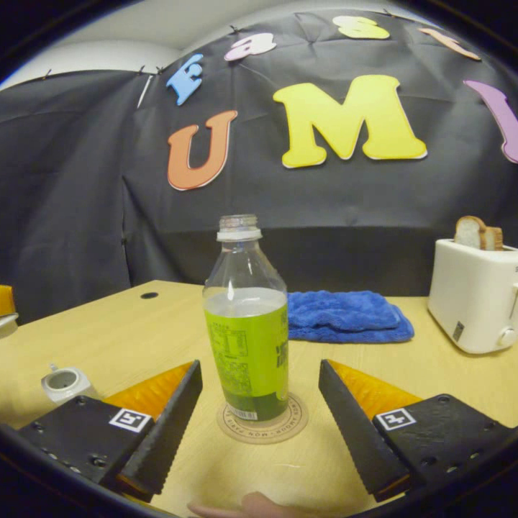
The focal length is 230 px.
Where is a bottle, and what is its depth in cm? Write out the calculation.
Position in the image: (245, 296)
Opposite edges: (206, 318), (287, 316)
Apparent size = √((287 − 206)² + (318 − 316)²) = 81 px
True size ≈ 5.4 cm
Depth = focal length × true size ÷ apparent size = 230 × 5.4 ÷ 81 = 15.3 cm
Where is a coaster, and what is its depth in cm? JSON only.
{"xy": [255, 432], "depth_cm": 16.5}
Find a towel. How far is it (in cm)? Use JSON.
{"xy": [350, 317], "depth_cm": 34.4}
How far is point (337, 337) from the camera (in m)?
0.335
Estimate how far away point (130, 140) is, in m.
0.968
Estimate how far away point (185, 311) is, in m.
0.517
